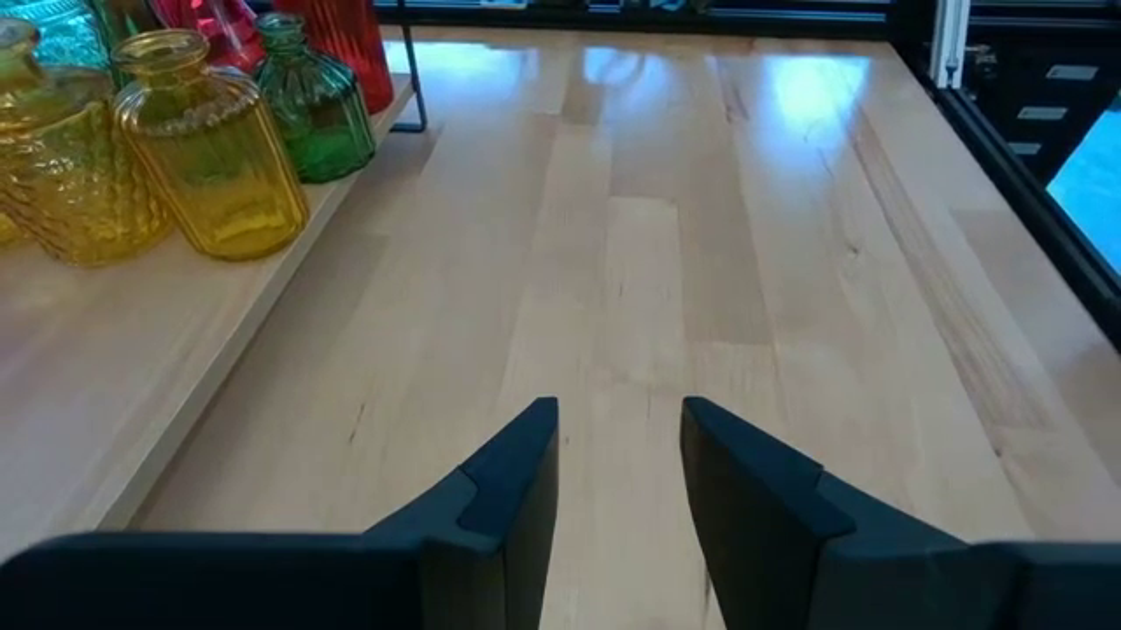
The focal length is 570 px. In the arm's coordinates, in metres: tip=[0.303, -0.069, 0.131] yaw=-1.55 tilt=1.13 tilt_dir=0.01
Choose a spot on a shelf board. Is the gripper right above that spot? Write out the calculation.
Shelf board: pixel (126, 335)
Going straight down, the gripper lands: below the image
Error right in the image: about -0.208 m
Error up in the image: about 0.110 m
Image right, in the arm's axes = (cos(yaw), sin(yaw)) = (cos(-1.55), sin(-1.55)) = (0.021, -1.000)
Image up, in the arm's axes = (-sin(yaw), cos(yaw)) = (1.000, 0.021)
Move = error right * image right + error up * image up = -0.208 * (0.021, -1.000) + 0.110 * (1.000, 0.021) = (0.106, 0.210) m
Target = tip + move = (0.303, -0.069) + (0.106, 0.210) = (0.409, 0.141) m
Length of the move = sqrt(0.106^2 + 0.210^2) = 0.235 m
Lined up (within 0.02 m)? 0.235 >= 0.02, so no
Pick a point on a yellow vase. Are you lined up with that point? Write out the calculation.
Yellow vase: pixel (193, 111)
Going straight down, the gripper lands: below the image
Error right in the image: about -0.171 m
Error up in the image: about 0.170 m
Image right, in the arm's axes = (cos(yaw), sin(yaw)) = (cos(-1.55), sin(-1.55)) = (0.021, -1.000)
Image up, in the arm's axes = (-sin(yaw), cos(yaw)) = (1.000, 0.021)
Move = error right * image right + error up * image up = -0.171 * (0.021, -1.000) + 0.170 * (1.000, 0.021) = (0.166, 0.175) m
Target = tip + move = (0.303, -0.069) + (0.166, 0.175) = (0.469, 0.106) m
Length of the move = sqrt(0.166^2 + 0.175^2) = 0.241 m
Lined up (within 0.02 m)? 0.241 >= 0.02, so no
